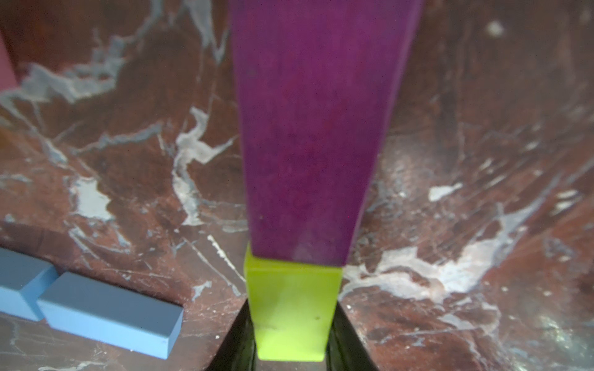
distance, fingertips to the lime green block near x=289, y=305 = 2.8 centimeters
